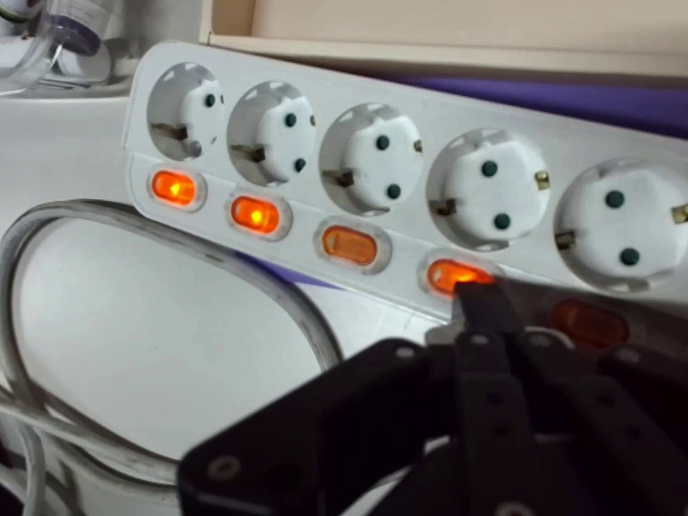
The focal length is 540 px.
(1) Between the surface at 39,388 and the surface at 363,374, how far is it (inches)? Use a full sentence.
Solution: From the surface at 363,374 to the surface at 39,388 it is 11.2 in.
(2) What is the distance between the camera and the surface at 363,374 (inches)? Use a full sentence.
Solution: In camera coordinates, the surface at 363,374 has a depth of 4.4 in.
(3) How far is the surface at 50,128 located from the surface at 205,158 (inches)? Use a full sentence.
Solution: The direct distance between the surface at 50,128 and the surface at 205,158 works out to 5.6 in.
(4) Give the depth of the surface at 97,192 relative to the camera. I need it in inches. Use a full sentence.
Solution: In this image, the depth of the surface at 97,192 is roughly 11.7 in.
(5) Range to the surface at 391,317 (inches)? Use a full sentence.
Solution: The image puts the surface at 391,317 at a depth of 8.9 in.
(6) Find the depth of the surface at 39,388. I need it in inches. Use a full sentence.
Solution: The surface at 39,388 lies at roughly 12.9 in from the camera.
